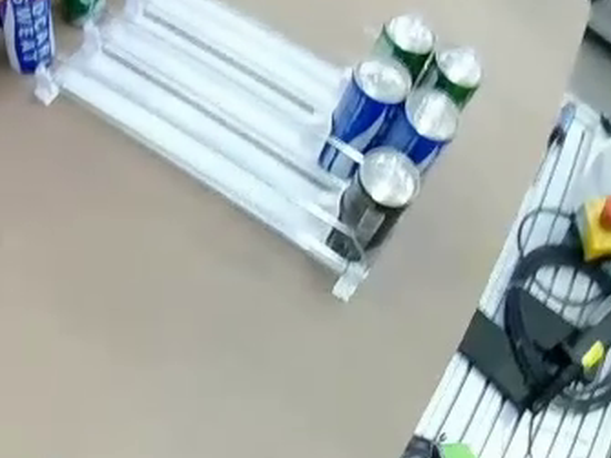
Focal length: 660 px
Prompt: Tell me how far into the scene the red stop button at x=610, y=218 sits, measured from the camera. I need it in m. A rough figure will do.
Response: The red stop button at x=610, y=218 sits about 0.83 m away.

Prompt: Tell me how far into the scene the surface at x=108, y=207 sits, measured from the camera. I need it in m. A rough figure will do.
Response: The surface at x=108, y=207 sits about 0.60 m away.

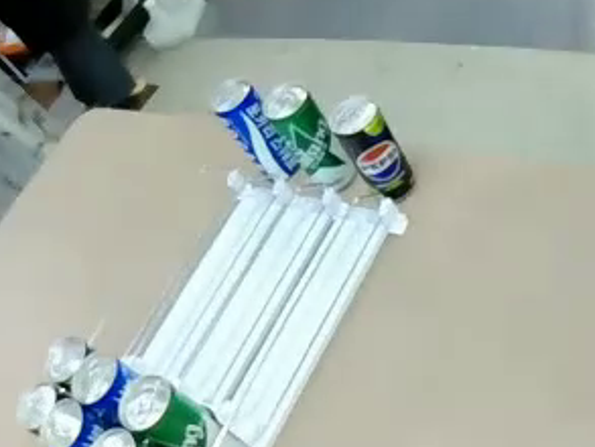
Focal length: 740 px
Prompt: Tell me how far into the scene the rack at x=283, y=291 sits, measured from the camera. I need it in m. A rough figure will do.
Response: The rack at x=283, y=291 sits about 0.77 m away.

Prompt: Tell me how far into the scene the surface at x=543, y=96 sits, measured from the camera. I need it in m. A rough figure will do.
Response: The surface at x=543, y=96 sits about 1.99 m away.

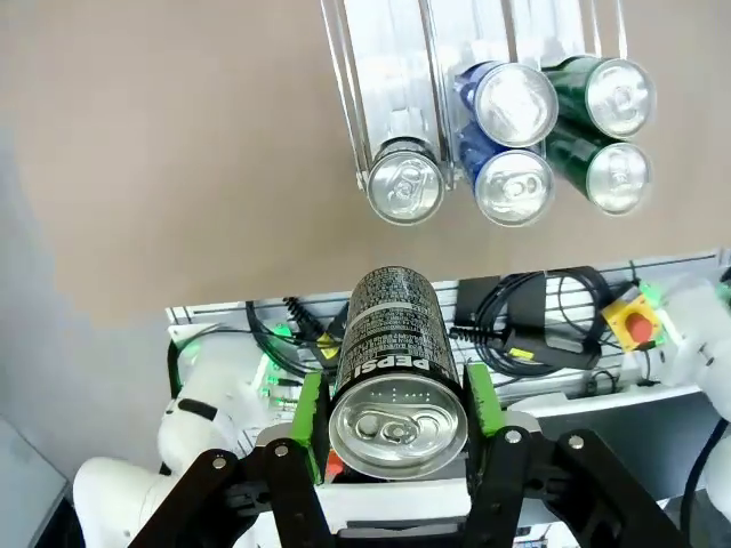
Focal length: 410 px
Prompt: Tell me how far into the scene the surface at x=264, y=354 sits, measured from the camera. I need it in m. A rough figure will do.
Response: The surface at x=264, y=354 sits about 0.68 m away.

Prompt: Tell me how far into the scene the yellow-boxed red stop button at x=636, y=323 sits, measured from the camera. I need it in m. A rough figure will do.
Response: The yellow-boxed red stop button at x=636, y=323 sits about 0.50 m away.

